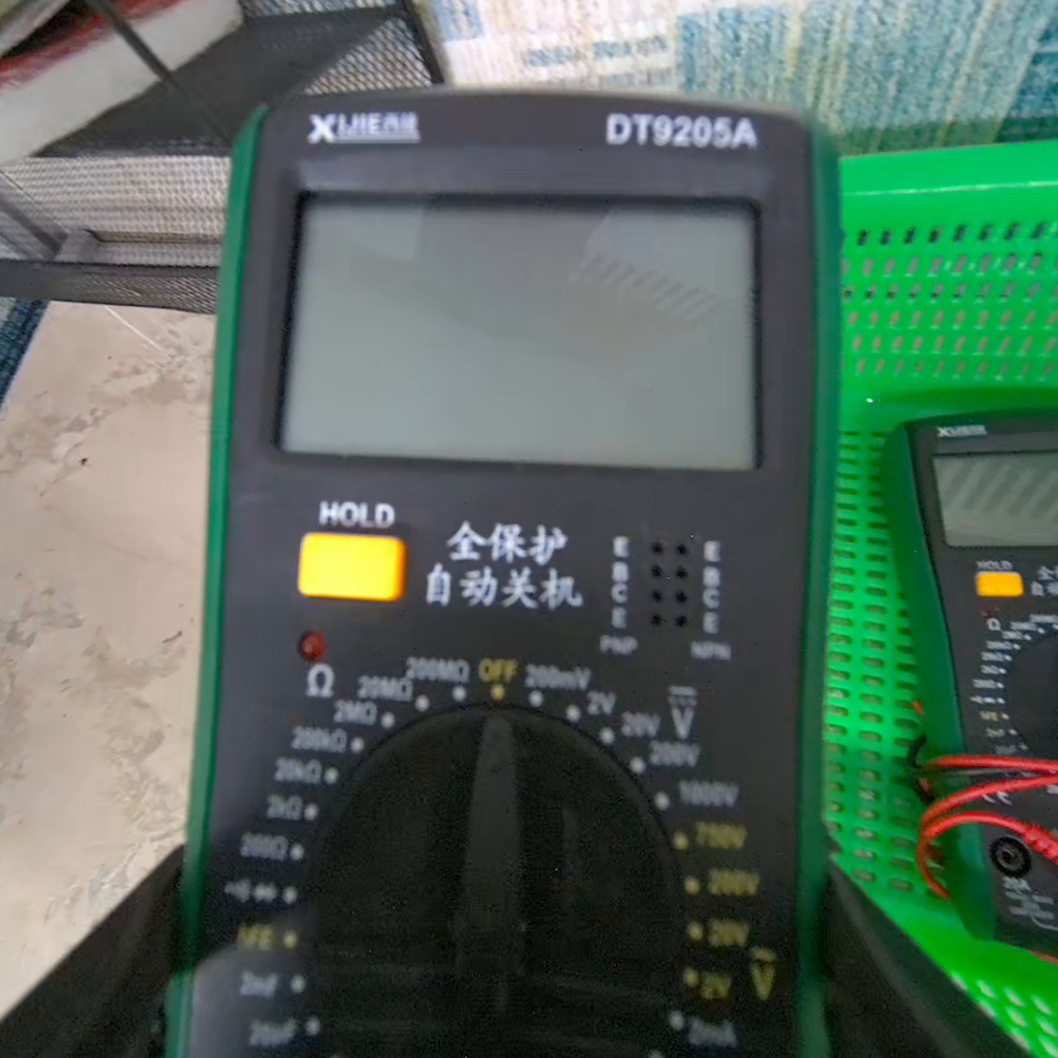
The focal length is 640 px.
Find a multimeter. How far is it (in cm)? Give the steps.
Pixel: (543, 383)
Edges: (206, 590), (824, 601)
Size in pixels = sqrt((824 - 206)^2 + (601 - 590)^2) = 618 px
Real size ≈ 7.6 cm
Depth = focal length * real size / size in pixels = 640 * 7.6 / 618 = 7.9 cm
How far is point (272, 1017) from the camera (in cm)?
7.3
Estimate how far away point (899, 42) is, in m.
0.248
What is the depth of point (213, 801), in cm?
7.7
